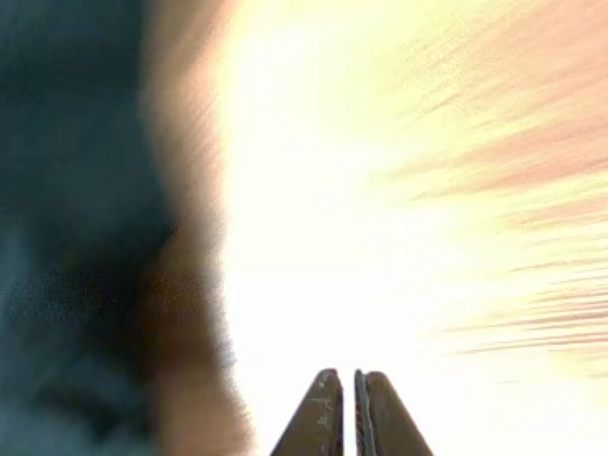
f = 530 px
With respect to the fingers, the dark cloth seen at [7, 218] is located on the left.
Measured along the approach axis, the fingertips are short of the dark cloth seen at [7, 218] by 0.108 metres.
